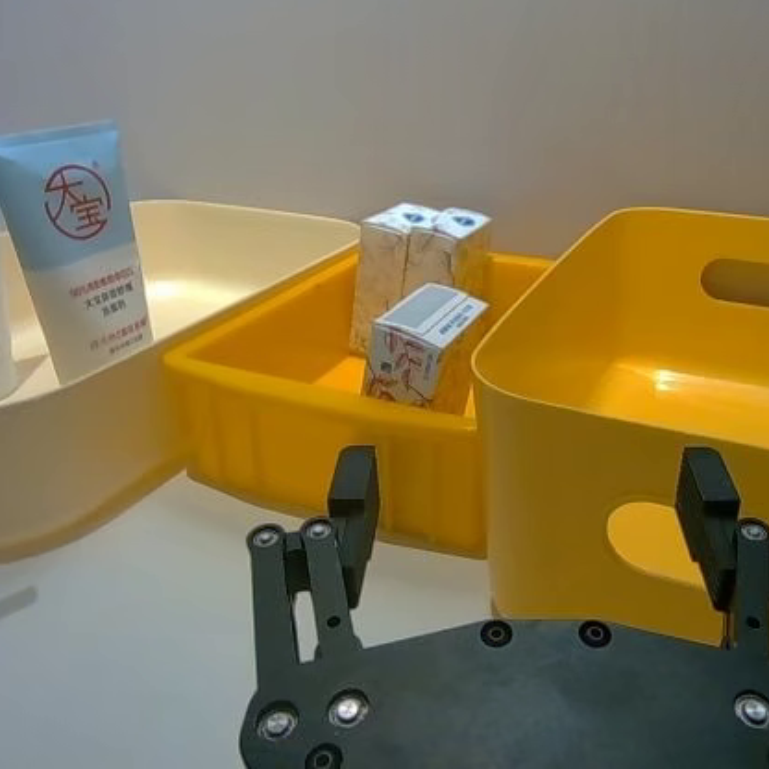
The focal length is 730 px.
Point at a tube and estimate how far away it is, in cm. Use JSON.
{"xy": [58, 178], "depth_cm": 35.7}
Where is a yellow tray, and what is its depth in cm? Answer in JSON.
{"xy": [267, 381], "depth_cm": 33.8}
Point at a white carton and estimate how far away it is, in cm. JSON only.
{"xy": [422, 342], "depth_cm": 31.2}
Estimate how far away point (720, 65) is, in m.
0.45
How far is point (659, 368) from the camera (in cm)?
51.0
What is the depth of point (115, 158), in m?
0.39
